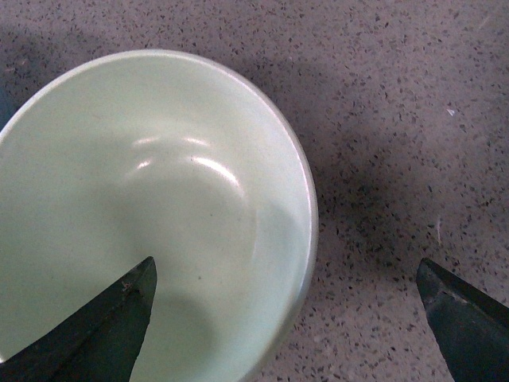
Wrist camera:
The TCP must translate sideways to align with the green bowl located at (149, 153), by 63 millimeters to the left.
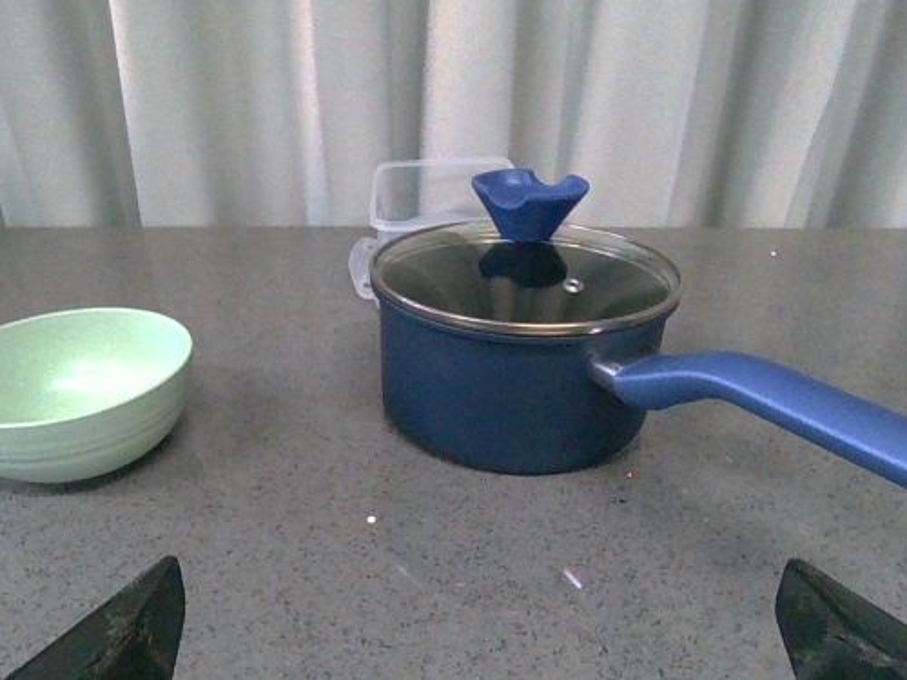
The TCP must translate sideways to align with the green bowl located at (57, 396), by 219 millimeters to the left.
